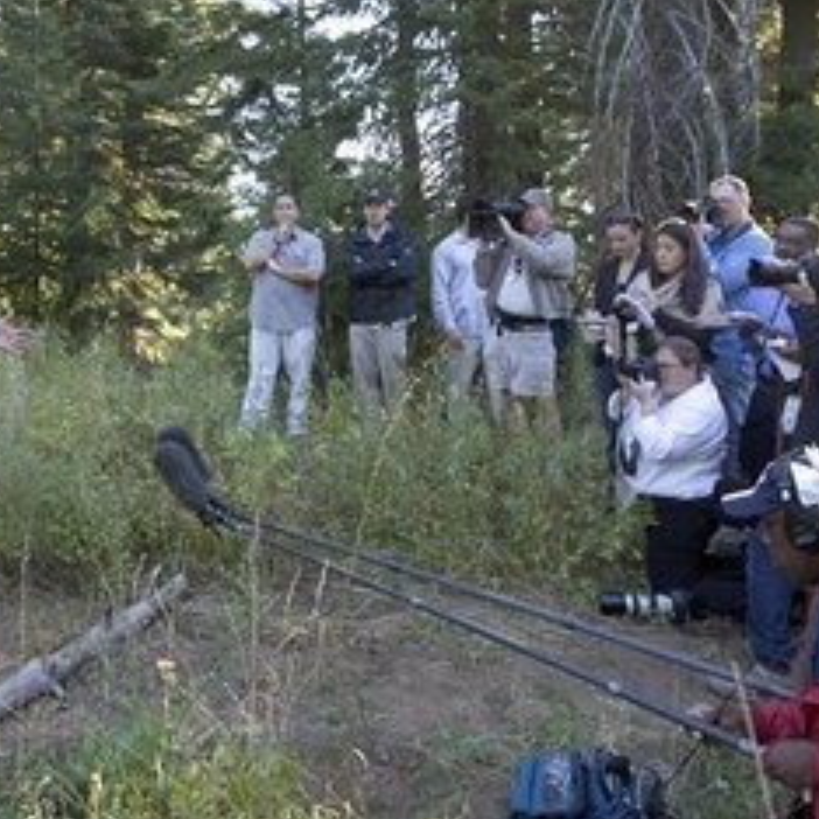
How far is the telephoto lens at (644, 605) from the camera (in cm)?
579.7
